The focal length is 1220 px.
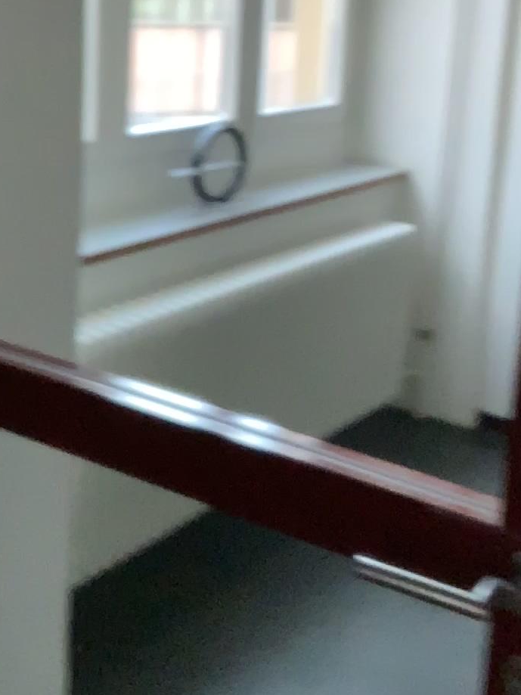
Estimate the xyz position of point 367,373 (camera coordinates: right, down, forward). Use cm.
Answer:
(34, 8, 388)

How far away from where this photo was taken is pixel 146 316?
9.82 feet

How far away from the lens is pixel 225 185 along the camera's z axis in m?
3.65

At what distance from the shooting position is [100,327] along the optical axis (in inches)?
112

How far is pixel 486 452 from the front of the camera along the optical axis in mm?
3908

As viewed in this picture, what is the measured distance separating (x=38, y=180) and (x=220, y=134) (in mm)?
1461

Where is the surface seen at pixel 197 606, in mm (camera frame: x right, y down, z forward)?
(-152, 625, 3090)

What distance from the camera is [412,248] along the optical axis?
4169mm

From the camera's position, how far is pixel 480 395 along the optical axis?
4.07m

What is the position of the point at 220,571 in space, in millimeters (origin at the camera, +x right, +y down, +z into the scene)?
(-102, 570, 3232)

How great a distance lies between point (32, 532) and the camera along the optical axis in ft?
8.09

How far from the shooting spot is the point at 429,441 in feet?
13.3

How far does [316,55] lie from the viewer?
158 inches
